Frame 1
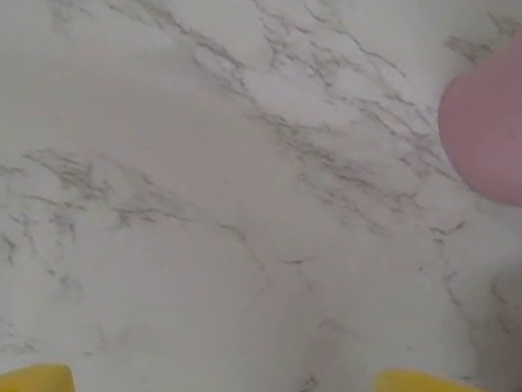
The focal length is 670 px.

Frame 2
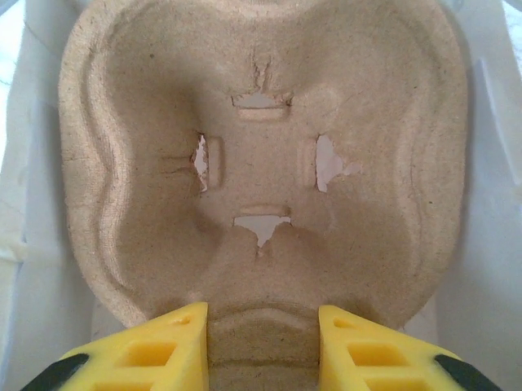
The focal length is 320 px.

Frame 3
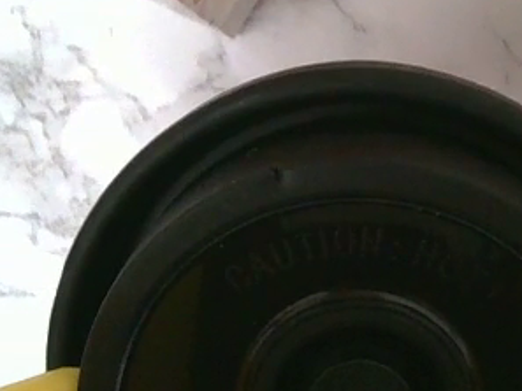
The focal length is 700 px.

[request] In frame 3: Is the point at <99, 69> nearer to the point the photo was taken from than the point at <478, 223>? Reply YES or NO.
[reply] NO
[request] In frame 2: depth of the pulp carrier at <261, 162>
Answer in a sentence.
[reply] Seen from the camera, the pulp carrier at <261, 162> lies at a depth of 4.5in.
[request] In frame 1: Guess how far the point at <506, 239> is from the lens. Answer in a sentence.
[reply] The point at <506, 239> lies at roughly 18.2in from the camera.
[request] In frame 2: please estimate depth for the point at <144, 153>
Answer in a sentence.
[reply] Along the camera's viewing axis, the point at <144, 153> is 3.4in out.
